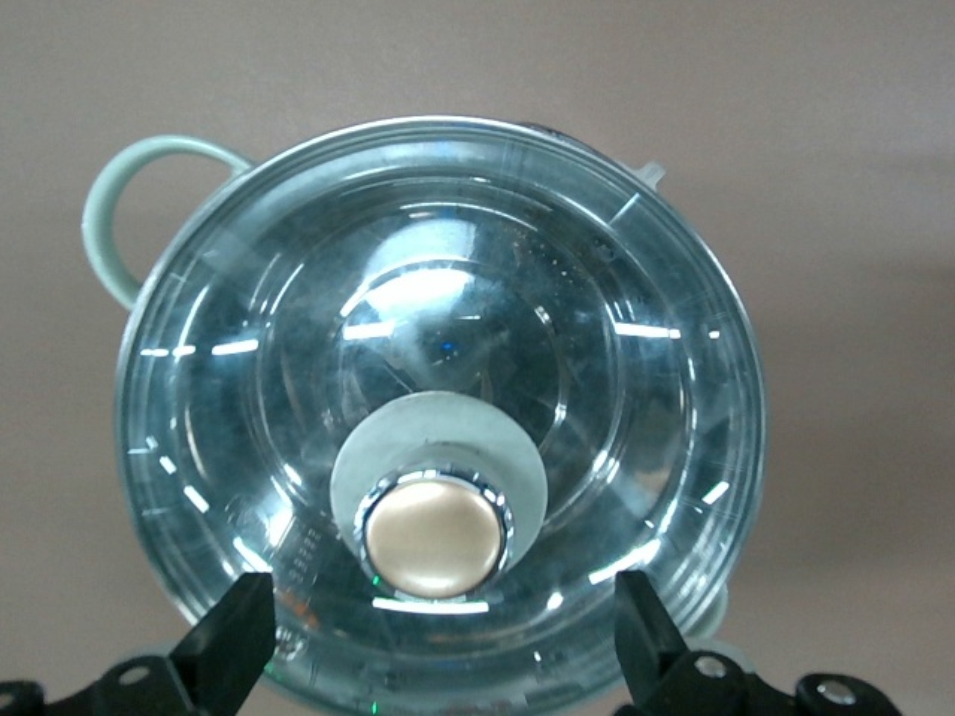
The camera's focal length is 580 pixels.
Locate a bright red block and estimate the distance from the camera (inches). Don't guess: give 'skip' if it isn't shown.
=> skip
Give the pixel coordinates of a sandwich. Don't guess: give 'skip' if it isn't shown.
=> skip
